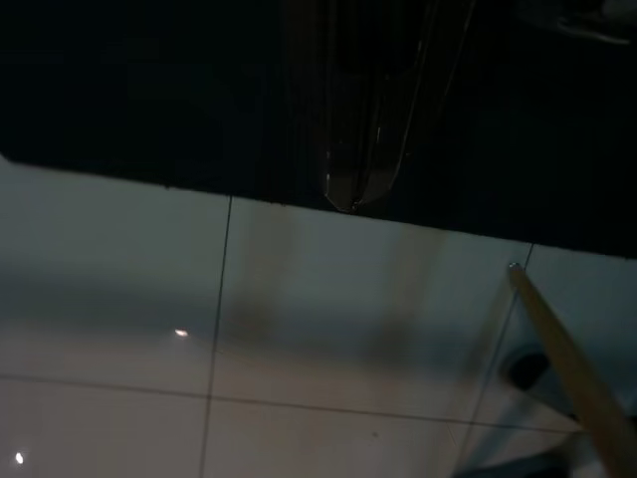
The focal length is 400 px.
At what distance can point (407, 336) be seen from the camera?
771 mm

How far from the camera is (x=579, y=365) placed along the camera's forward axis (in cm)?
49.1

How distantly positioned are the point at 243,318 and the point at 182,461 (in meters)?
0.37

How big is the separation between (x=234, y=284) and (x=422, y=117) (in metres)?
0.67

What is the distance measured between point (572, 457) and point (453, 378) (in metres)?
0.37

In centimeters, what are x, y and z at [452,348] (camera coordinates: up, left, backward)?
(-20.5, -26.6, -78.2)

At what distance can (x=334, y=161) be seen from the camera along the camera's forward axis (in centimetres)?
7.8

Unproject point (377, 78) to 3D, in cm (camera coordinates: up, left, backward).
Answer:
(2.8, -1.0, -6.5)

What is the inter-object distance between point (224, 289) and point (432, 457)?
0.59 metres

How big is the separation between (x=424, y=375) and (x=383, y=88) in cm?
81.4

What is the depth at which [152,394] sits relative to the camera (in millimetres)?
772

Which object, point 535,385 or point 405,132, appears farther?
point 535,385

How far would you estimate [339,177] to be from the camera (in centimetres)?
8.2

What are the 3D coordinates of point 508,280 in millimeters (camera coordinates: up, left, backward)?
(-66, -355, -735)

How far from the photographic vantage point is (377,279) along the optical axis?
725mm

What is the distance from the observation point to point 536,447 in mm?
869

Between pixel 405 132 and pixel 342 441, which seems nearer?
pixel 405 132

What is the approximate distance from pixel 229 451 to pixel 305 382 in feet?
0.76

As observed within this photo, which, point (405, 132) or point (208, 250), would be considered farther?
point (208, 250)

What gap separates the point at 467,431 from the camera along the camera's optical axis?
84.3cm

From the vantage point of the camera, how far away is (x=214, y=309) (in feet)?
2.36
